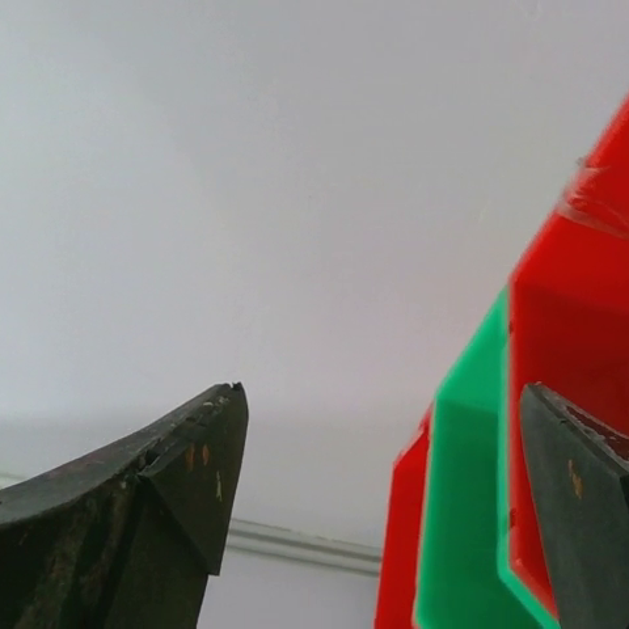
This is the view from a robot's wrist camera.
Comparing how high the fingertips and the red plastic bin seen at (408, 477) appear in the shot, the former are higher.
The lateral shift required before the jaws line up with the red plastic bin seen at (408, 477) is 0.6 inches right.
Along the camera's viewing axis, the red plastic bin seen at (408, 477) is 17.8 inches out.
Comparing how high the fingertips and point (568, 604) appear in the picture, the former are higher.
